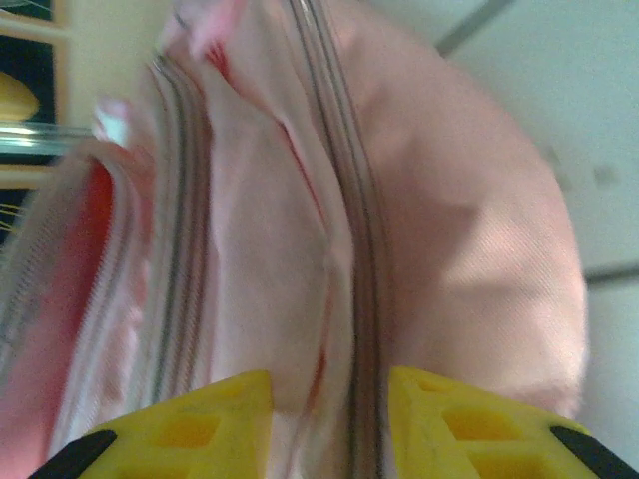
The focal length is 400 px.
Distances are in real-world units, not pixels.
(1) Please give distance of the point at (239,382) from the point at (593,187).
Solution: about 117 mm
(2) depth from camera for the point at (440,433)
Solution: about 62 mm
(3) The point at (239,382) and the point at (593,187): which of them is farther from the lens?
Solution: the point at (593,187)
(4) Give me the range from the camera to the point at (632,171).
Solution: about 111 mm
(5) what is distance of the point at (548,417) to the camera
Solution: about 65 mm
